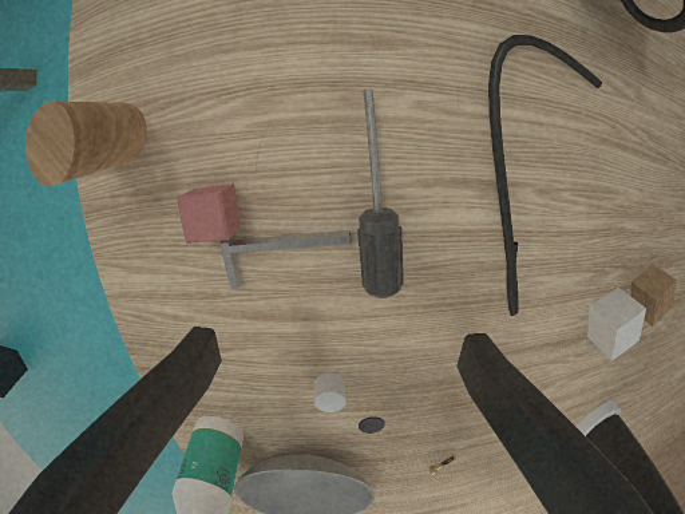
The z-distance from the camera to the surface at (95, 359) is 54.4 inches.
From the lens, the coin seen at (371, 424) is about 10.0 inches away.
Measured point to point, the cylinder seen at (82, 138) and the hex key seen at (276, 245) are 4.7 inches apart.
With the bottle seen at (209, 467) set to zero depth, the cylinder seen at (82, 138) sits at -3.9 inches.
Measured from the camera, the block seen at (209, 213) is 5.9 inches away.
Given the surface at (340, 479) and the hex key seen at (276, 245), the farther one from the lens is the surface at (340, 479).
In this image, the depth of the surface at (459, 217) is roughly 7.3 inches.
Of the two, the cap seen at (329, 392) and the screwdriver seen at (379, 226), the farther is the cap.
